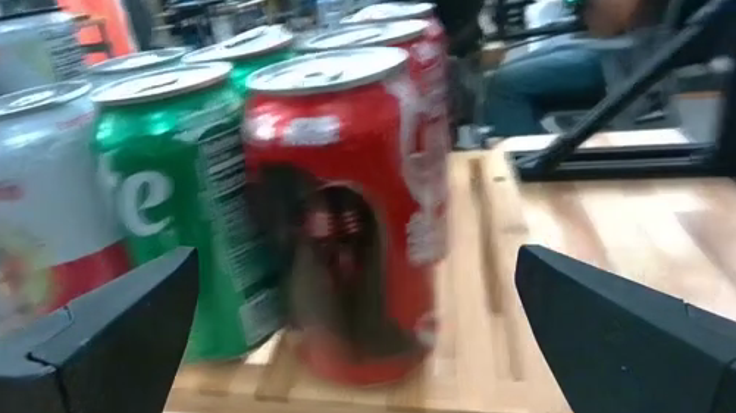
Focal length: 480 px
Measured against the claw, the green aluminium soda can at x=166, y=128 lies left.
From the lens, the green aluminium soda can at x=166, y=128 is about 162 mm away.
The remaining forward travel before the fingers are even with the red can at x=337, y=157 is 38 mm.
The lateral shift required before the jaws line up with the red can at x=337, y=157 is 5 mm to the left.
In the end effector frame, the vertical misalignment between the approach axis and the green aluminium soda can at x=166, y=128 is 19 mm up.
